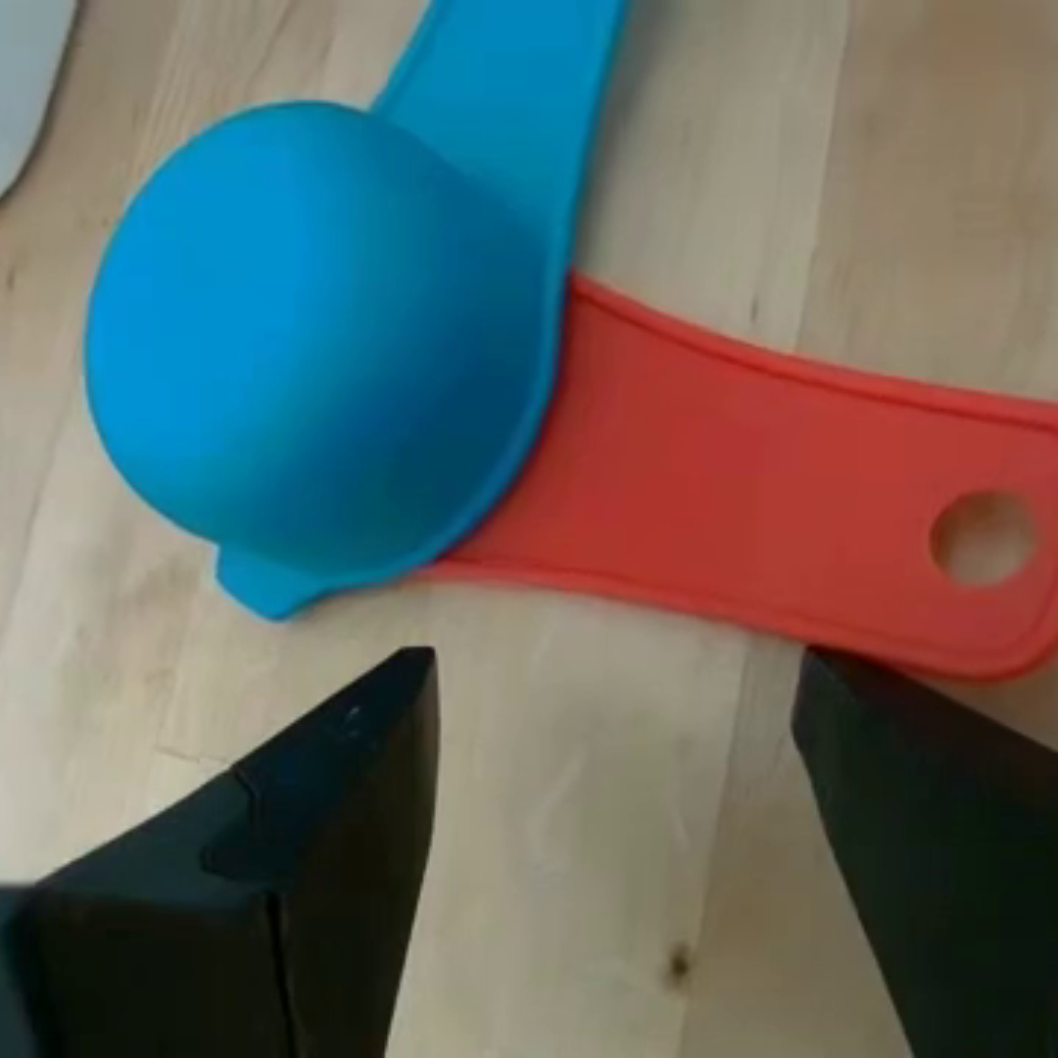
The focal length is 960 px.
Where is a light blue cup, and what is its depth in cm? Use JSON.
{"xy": [324, 327], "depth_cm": 11.6}
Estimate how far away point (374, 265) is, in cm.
11.6
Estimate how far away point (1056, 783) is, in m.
0.071
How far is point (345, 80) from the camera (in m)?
0.176
